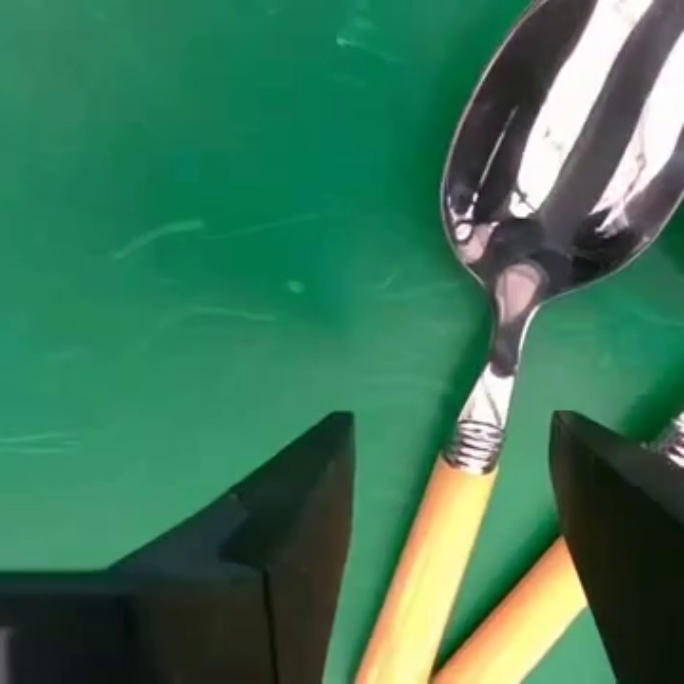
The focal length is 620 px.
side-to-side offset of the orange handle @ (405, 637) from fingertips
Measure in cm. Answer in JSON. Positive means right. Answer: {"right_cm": -1.1}
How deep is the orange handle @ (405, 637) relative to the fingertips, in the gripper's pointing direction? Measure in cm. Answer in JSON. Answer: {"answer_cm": 2.3}
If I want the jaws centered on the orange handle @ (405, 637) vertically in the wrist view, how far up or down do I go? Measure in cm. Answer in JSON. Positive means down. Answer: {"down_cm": 6.9}
